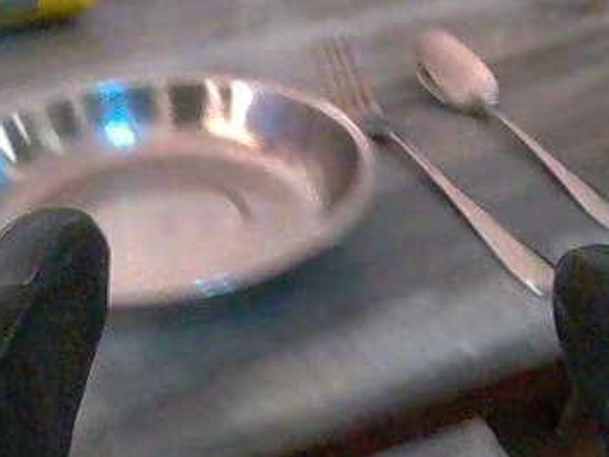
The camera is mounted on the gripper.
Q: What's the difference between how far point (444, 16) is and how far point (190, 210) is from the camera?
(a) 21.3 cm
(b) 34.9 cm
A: a
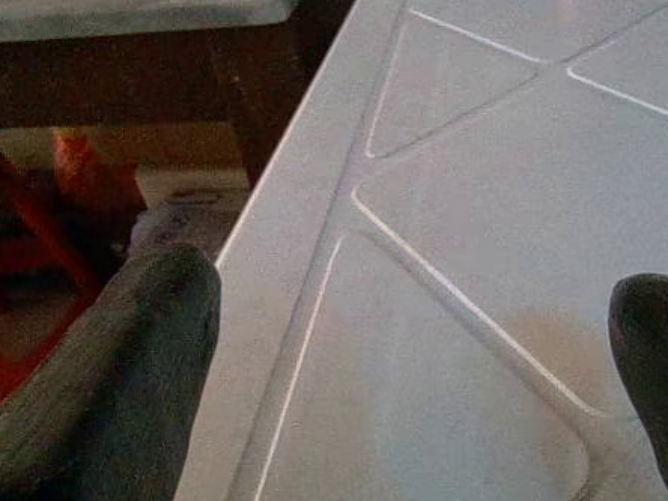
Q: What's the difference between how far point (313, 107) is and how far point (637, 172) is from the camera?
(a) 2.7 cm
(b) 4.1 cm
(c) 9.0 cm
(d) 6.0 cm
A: d
